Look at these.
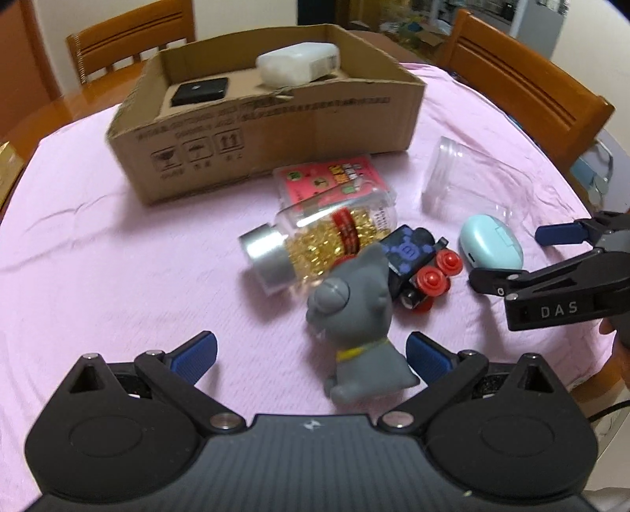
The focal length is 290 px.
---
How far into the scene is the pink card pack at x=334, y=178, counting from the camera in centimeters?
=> roughly 22.4 cm
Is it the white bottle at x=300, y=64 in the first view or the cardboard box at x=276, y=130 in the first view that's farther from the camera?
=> the white bottle
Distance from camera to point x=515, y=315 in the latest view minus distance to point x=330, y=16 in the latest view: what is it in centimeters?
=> roughly -257.8 cm
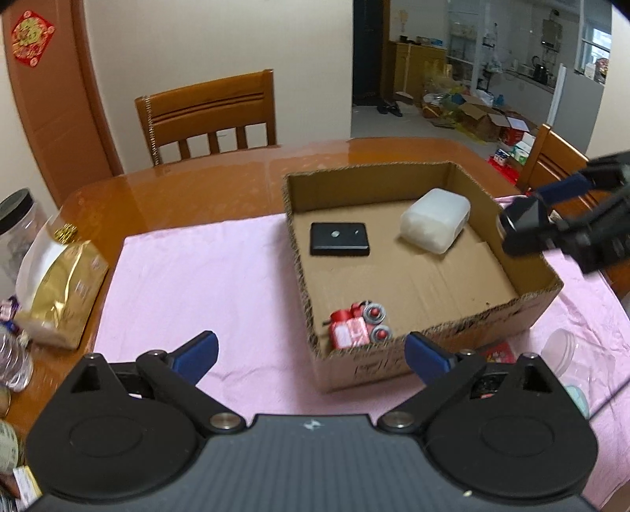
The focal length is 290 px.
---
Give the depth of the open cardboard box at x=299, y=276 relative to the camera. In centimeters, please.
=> roughly 23.2 cm
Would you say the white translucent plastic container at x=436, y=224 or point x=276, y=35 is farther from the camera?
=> point x=276, y=35
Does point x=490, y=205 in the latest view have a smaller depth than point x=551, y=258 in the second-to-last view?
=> no
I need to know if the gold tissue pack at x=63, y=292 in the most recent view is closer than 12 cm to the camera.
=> no
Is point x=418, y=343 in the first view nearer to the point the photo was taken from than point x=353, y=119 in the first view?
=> yes
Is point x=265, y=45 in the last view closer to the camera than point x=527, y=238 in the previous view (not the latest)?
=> no
